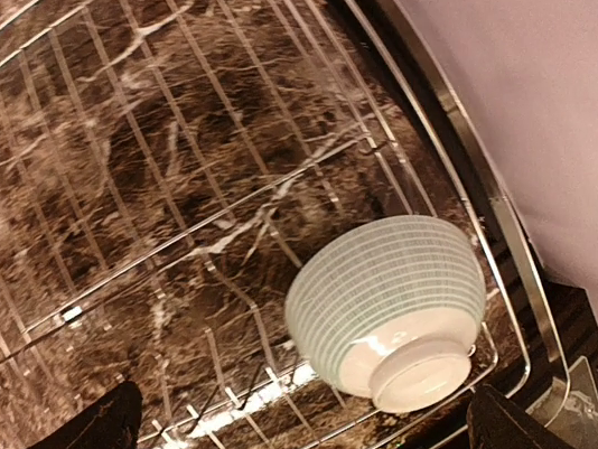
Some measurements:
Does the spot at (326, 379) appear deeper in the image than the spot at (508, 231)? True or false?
False
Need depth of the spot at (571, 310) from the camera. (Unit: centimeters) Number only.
28.4
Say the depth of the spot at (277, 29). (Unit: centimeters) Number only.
25.8
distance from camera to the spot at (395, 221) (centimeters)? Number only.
17.3
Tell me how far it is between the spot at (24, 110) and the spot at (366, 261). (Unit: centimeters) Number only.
28.1
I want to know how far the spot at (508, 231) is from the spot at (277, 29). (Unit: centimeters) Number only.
23.8
